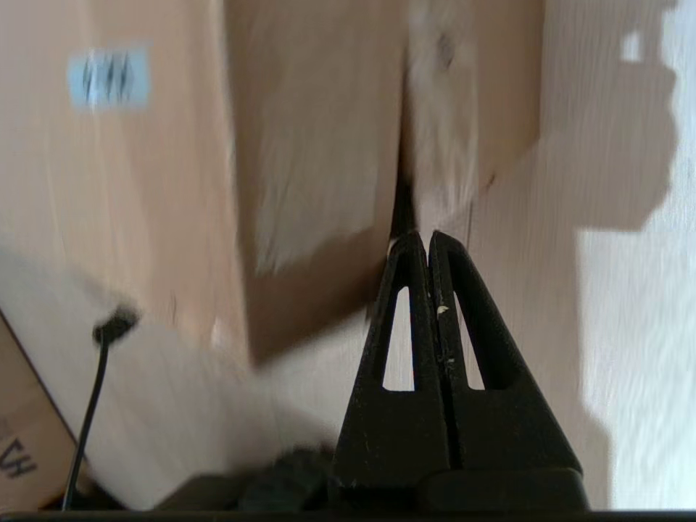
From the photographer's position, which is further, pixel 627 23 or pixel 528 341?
pixel 528 341

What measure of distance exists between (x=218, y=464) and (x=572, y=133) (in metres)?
0.630

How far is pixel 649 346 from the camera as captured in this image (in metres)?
0.239

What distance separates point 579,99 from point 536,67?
26mm

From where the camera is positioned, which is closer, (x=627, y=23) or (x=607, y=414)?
(x=627, y=23)

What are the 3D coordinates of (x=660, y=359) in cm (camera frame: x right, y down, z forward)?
(17.0, 5.4, 23.8)

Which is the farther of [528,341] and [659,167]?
[528,341]

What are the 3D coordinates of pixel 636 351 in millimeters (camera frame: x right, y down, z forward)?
(161, 51, 245)

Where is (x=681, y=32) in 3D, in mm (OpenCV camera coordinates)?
(133, -91, 173)

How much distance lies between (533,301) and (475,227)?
57mm

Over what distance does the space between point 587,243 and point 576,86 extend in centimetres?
8.0

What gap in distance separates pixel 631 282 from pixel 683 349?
0.147ft

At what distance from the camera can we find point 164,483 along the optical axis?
0.858m

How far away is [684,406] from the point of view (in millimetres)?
241

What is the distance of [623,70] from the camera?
192mm

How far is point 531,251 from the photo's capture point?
0.257 metres

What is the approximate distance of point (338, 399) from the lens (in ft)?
1.333

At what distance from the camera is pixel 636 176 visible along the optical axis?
0.206 metres

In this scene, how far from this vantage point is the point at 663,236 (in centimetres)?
21.1

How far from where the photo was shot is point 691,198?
7.73 inches
